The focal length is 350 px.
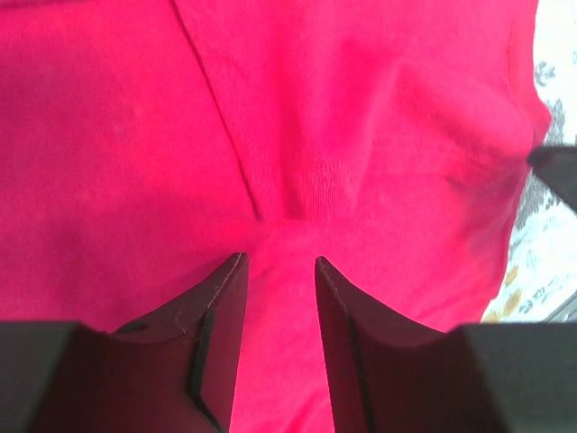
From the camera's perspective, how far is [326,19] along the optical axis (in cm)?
13.4

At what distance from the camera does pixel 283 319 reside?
0.191 metres

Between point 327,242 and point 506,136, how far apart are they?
110 mm

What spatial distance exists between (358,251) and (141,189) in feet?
0.408

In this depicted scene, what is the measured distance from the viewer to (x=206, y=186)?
145 mm

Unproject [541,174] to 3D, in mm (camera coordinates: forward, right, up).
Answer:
(176, 131, 23)

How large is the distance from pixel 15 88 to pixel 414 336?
0.127 metres

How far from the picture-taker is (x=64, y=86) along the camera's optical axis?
11.0cm

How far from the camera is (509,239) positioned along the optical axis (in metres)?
0.287

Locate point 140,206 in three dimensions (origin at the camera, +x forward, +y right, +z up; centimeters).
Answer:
(13.5, -5.4, 0.5)

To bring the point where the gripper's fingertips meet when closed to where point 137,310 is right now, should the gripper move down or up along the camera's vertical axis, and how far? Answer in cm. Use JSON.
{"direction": "down", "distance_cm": 2.0}

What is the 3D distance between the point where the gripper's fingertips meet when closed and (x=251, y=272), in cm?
2.6

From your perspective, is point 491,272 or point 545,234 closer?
point 491,272

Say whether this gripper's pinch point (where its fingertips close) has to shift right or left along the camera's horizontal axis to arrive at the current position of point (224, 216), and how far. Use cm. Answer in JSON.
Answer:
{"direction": "left", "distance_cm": 2.4}

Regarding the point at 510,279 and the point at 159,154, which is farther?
the point at 510,279

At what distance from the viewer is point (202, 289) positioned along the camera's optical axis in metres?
0.103

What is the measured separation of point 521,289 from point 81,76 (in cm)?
39.4

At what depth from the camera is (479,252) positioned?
0.269 meters

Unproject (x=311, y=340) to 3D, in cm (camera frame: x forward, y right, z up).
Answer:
(20.8, 1.8, -7.1)

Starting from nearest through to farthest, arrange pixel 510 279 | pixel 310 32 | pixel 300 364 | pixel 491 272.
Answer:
pixel 310 32 < pixel 300 364 < pixel 491 272 < pixel 510 279

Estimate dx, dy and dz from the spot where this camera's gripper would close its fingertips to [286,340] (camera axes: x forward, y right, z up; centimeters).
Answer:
(4.8, 0.4, -4.9)

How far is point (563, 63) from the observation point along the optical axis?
0.823ft

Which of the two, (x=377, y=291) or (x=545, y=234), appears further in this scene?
(x=545, y=234)

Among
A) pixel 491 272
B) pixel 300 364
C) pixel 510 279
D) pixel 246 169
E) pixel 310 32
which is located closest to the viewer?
pixel 310 32

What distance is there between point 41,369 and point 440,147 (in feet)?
0.666

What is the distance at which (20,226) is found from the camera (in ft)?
0.384

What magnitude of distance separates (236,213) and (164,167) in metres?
0.037
